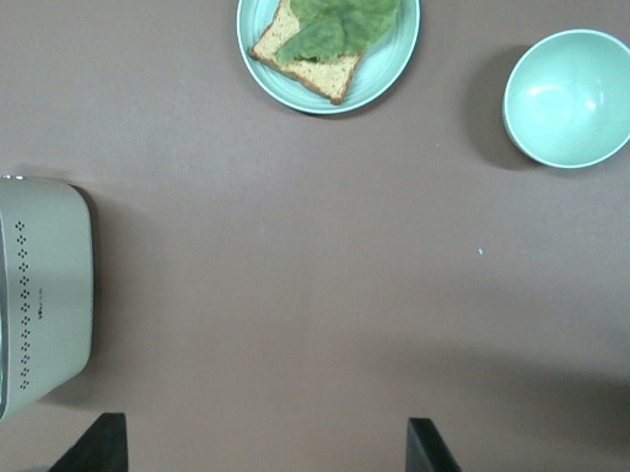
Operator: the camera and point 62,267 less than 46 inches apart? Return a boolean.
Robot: true
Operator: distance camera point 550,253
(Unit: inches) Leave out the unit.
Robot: 21.8
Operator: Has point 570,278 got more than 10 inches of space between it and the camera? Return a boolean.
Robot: true
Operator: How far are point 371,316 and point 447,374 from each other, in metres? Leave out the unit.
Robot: 0.115
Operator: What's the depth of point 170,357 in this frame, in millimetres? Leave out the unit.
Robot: 589
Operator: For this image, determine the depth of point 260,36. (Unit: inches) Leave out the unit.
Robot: 21.3
